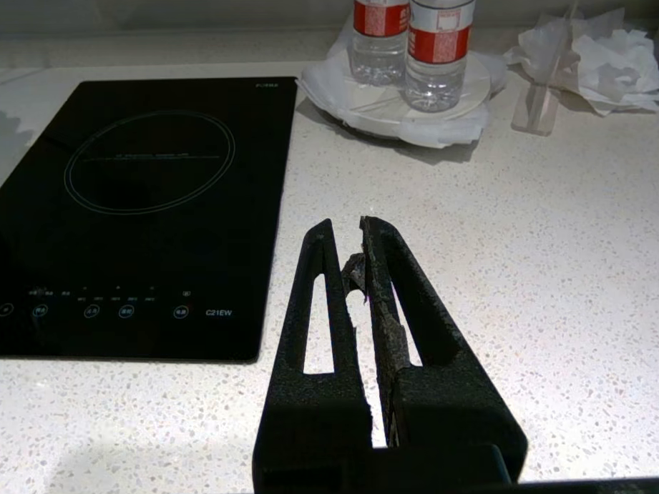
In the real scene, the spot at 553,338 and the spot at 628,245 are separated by 137 millimetres, point to point.
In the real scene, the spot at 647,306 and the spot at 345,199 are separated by 278 millimetres, point to point.
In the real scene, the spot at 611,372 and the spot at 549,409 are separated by 61 millimetres, point to point.
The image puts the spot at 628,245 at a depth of 425 millimetres.
